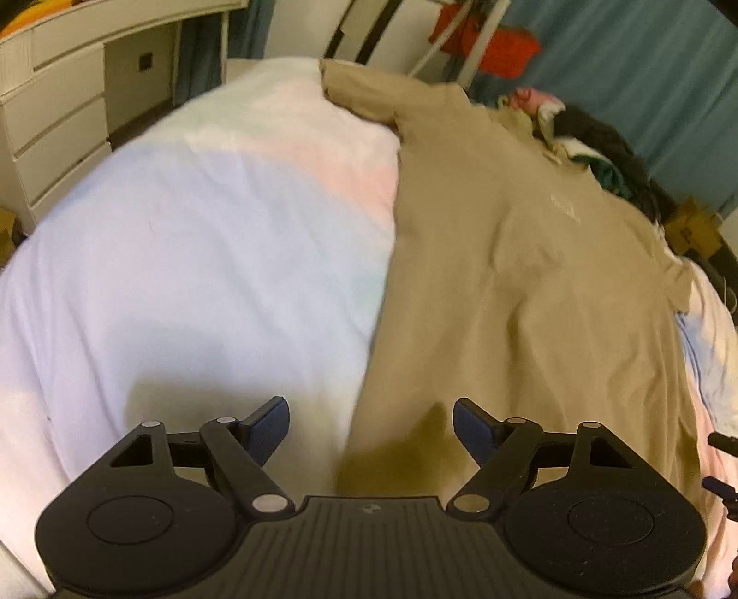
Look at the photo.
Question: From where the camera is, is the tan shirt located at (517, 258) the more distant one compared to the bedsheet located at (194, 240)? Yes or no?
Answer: yes

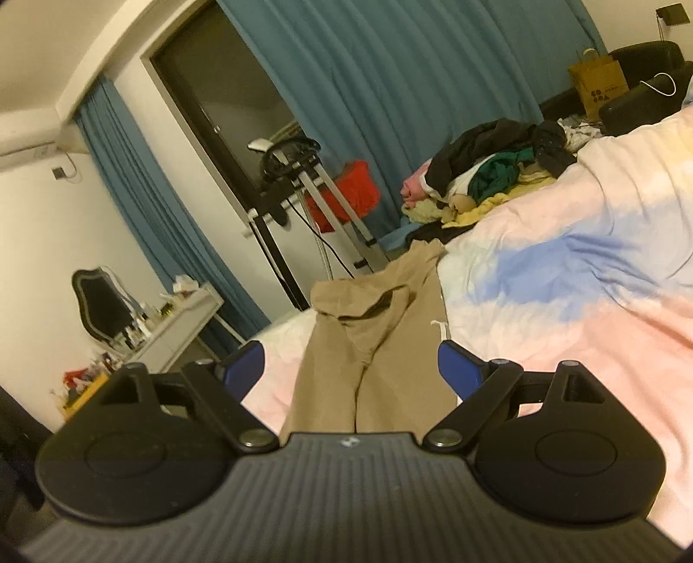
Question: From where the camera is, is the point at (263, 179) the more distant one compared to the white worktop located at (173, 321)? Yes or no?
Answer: no

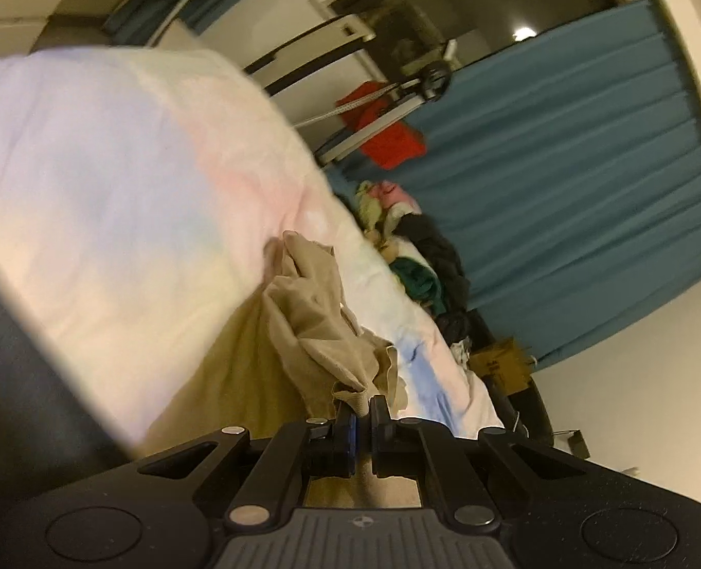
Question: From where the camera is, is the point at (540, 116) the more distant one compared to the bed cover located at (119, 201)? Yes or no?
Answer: yes

